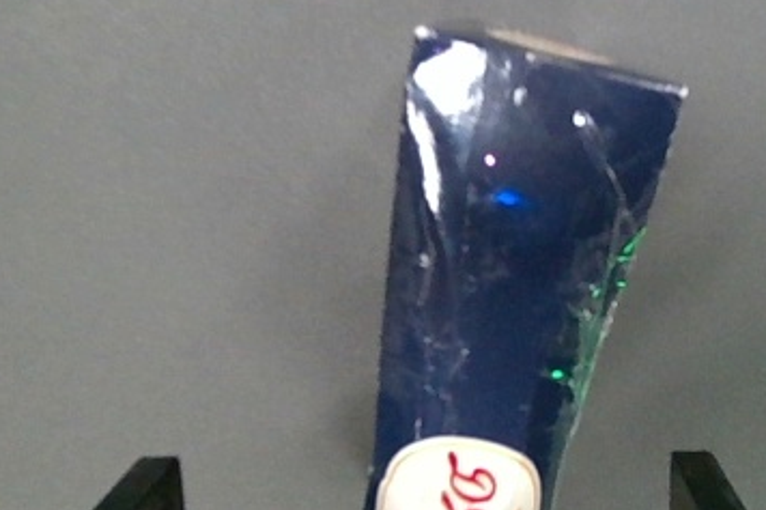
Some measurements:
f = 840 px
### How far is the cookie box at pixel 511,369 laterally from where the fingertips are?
Approximately 1.7 centimeters right.

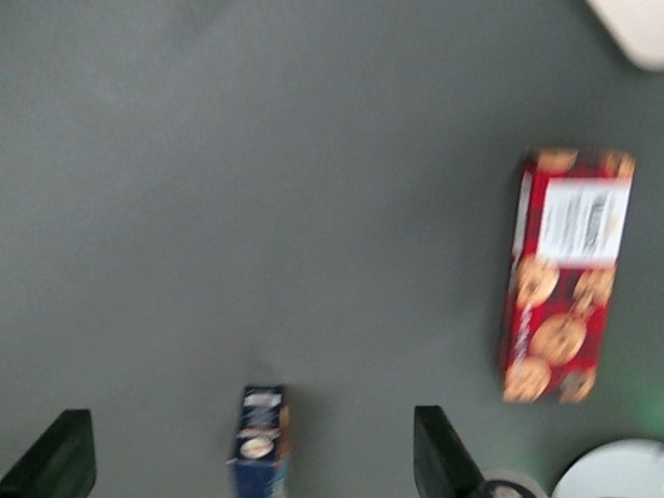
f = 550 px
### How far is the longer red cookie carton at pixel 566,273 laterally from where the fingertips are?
Approximately 22.7 centimeters right.

